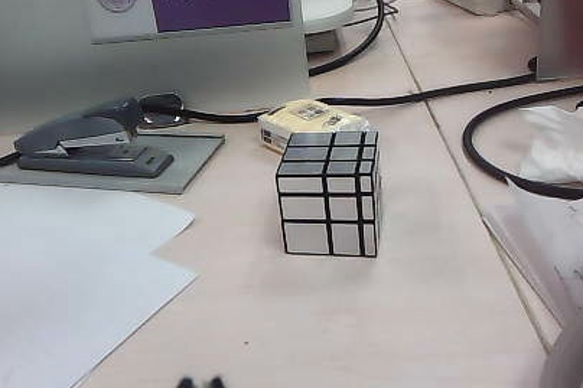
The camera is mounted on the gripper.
the coloured cube seen at (328, 178) width (mm):
60
range to the coloured cube seen at (328, 178) (mm):
378
